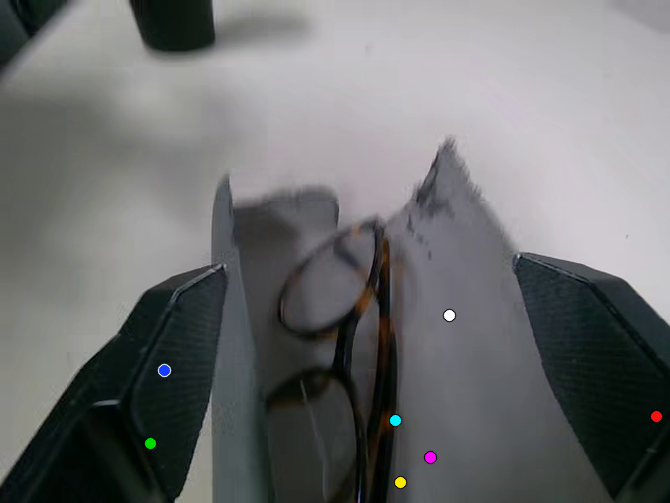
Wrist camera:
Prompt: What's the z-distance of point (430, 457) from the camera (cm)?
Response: around 12.6 centimetres

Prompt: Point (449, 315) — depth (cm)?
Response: around 16.4 centimetres

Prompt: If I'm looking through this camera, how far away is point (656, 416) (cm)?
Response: around 5.9 centimetres

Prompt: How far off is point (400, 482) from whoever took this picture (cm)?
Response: around 12.2 centimetres

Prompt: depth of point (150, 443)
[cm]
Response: around 6.1 centimetres

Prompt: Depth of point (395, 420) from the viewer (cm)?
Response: around 13.5 centimetres

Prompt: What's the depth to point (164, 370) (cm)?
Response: around 6.5 centimetres

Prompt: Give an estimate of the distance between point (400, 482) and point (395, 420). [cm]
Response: around 1.9 centimetres

